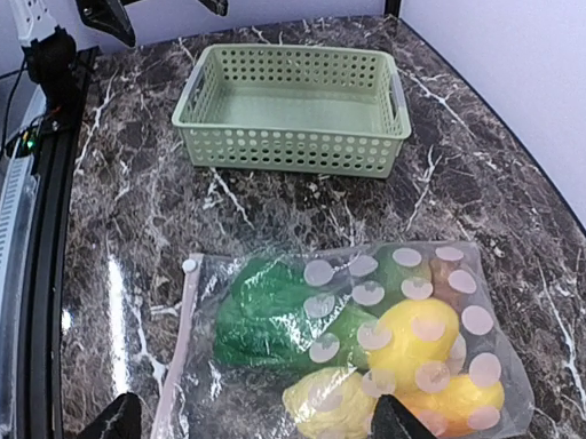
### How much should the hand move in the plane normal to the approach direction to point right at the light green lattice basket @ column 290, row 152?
right 4.1cm and down 4.8cm

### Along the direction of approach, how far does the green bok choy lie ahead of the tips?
~18.9cm

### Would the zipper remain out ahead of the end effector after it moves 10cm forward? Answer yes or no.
yes

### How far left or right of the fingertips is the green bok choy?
right 0.8cm

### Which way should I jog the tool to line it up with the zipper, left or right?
left

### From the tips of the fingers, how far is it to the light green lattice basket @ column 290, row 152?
~41.8cm

